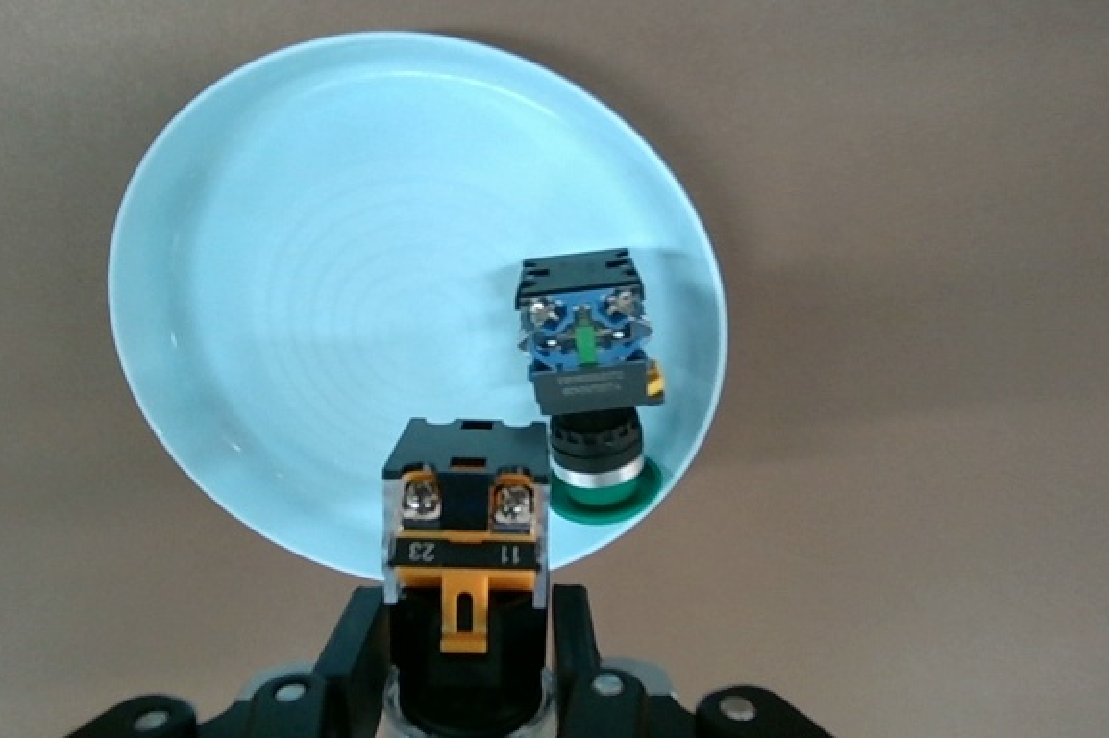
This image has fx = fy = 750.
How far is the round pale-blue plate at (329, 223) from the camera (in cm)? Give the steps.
True size ≈ 18.0 cm
Opposite edges: (124, 367), (696, 215)
Size in the image = √((696 - 124)² + (367 - 215)²) = 592 px
Distance from the camera = focal length · true size / size in the image = 750 · 18.0 / 592 = 22.8 cm
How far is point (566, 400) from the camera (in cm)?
21.3
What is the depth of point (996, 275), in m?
0.222
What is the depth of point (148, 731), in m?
0.106
